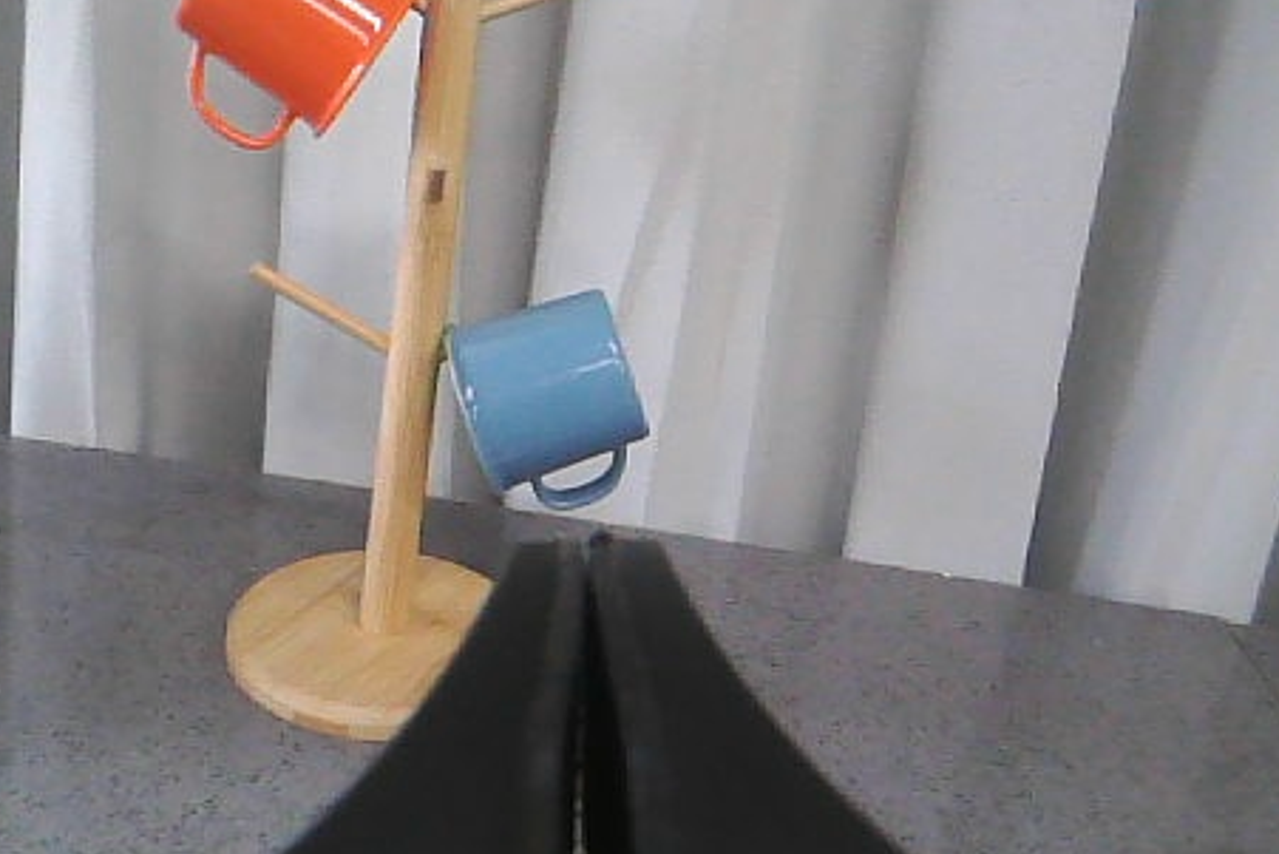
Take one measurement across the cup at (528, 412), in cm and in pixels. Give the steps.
Actual size ≈ 6.7 cm
Edge pixels: (468, 433), (630, 379)
Size in the image = √((630 - 468)² + (433 - 379)²) = 171 px
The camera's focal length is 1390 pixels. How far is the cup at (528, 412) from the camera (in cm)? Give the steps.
Depth = focal length · actual size / size in the image = 1390 · 6.7 / 171 = 54.5 cm
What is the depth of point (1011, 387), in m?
0.695
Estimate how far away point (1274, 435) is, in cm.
69.2
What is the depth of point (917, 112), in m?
0.672
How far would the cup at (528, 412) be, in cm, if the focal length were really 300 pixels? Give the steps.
Depth = focal length · actual size / size in the image = 300 · 6.7 / 171 = 11.8 cm
